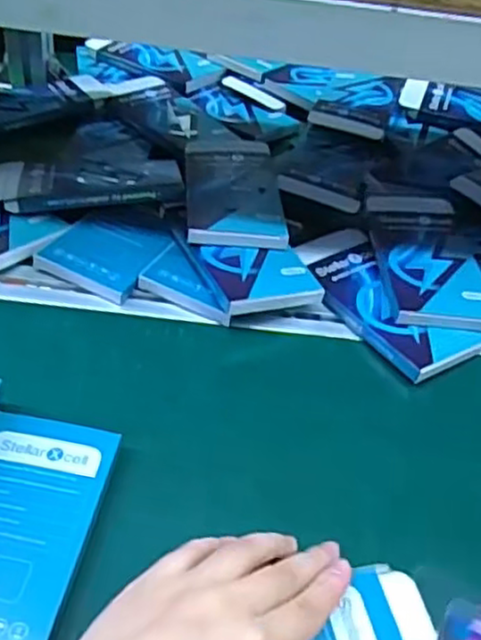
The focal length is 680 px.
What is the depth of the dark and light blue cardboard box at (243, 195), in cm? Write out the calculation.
Edges: (228, 141), (228, 245)
Physical size ≈ 8.9 cm
Size in pixels = 245 - 141 = 104 px
Distance = focal length × physical size / size in pixels = 680 × 8.9 / 104 = 58.2 cm
